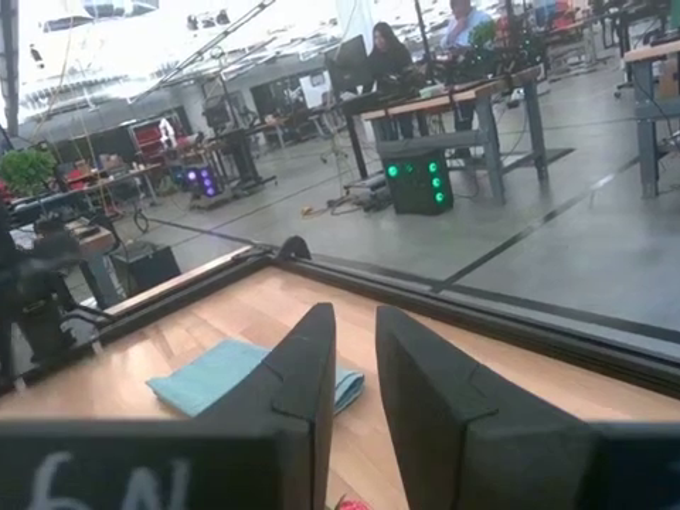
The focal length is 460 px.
Find the distance between pixel column 258, row 135 and the camera.
(A) 5.14 m
(B) 10.70 m
=> A
Distance of pixel column 383, row 245 from the lens?
(A) 7.01 m
(B) 3.29 m
(C) 14.97 m
(D) 1.54 m
=> B
What depth does the camera see pixel column 50, row 85 at?
(A) 2.03 m
(B) 4.35 m
=> B
Pixel column 646, row 322 or pixel column 519, row 237, which one's closer?
(A) pixel column 519, row 237
(B) pixel column 646, row 322
=> B
Depth estimate for pixel column 658, row 281, please.
(A) 1.99 m
(B) 8.11 m
(C) 4.01 m
(D) 16.40 m
=> A
Quick sanity check: pixel column 502, row 57 more than 1.6 m out from the camera?
(A) Yes
(B) No
=> A
